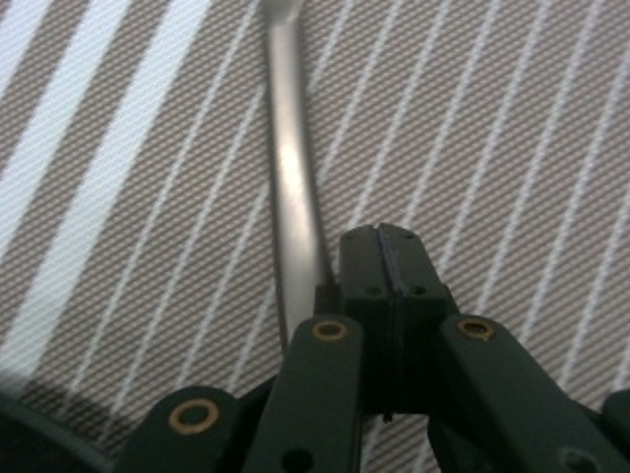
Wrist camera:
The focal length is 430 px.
<question>Report the depth value at the spot at (577,276). Report lengths in inches. Round it.</question>
<answer>Approx. 4 inches.</answer>
<question>How far off is the striped placemat near (530,148) from whoever took this picture (inches)? Round it.</question>
<answer>Approx. 4 inches.</answer>
<question>Distance between the striped placemat near (530,148) and the spot at (282,241) please
Report lengths in inches. Round it.</question>
<answer>Approx. 3 inches.</answer>
<question>what is distance of the spot at (282,241) to the camera
Report lengths in inches. Round it.</question>
<answer>Approx. 4 inches.</answer>
<question>I want to know how far the spot at (569,211) is from the camera. Report lengths in inches. Round it.</question>
<answer>Approx. 4 inches.</answer>
